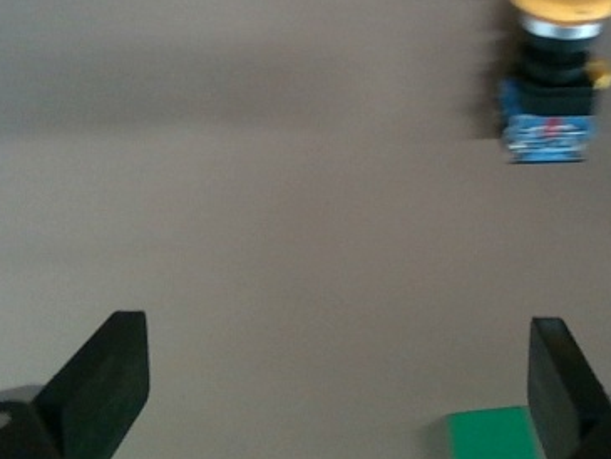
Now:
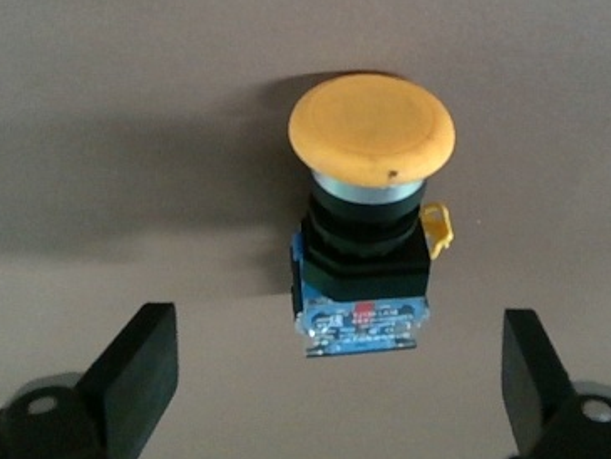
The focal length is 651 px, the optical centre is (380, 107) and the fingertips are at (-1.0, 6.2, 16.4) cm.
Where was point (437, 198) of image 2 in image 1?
[605, 53]
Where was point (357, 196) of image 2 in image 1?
[554, 33]
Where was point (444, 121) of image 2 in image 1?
out of view
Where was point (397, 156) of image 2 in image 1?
[584, 4]
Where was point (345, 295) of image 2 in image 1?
[541, 110]
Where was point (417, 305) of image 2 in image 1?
[588, 124]
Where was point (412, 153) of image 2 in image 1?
[595, 3]
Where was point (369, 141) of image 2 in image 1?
out of view
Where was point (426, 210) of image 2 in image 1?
[594, 63]
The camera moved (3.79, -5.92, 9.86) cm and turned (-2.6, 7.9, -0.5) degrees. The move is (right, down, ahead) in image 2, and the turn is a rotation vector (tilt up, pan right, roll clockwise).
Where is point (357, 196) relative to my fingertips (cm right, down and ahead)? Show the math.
Same point in image 1: (554, 33)
Lens distortion: small
With the camera's turn undone = (554, 33) rotated by (2.6, -7.9, 0.5) degrees = (462, 6)
Shift in y = 6 - 196 = -190 px
Pixels from centre = 6 - 107 = -101 px
Depth = (focal length * move down - pixels from centre * move ahead) / shift = (651 * (-5.92) - (-101) * 9.86) / (-190) = (-3853.92 - (-995.86)) / (-190) = -2858.06 / (-190) = 15.0 cm
Right of the camera = (x - centre x) * depth / focal length = (357 - 380) * 15.0 / 651 = -0.5 cm
Down from the camera = (y - centre y) * depth / focal length = (196 - 107) * 15.0 / 651 = 2.1 cm
Offset = (right, down, depth) - fingertips = (-0.5, 2.1, 15.0) - (-1.0, 6.2, 16.4) = (0.5, -4.1, -1.4) cm
Between the fingers? no
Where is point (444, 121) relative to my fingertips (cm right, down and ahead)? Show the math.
Same point in image 1: out of view, so can't triangulate
Depth by eye: about 15.5 cm
Right of the camera = (x - centre x) * depth / focal length = (444 - 380) * 15.5 / 651 = 1.5 cm
Down from the camera = (y - centre y) * depth / focal length = (121 - 107) * 15.5 / 651 = 0.3 cm
Offset = (right, down, depth) - fingertips = (1.5, 0.3, 15.5) - (-1.0, 6.2, 16.4) = (2.5, -5.9, -0.9) cm
Between the fingers? no
